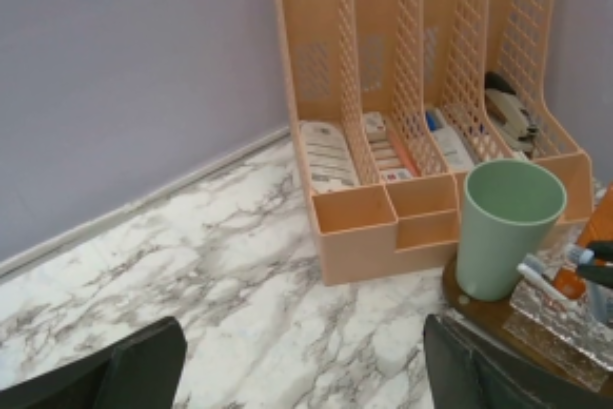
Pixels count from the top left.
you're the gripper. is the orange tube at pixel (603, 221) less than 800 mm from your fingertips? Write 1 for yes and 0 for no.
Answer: 1
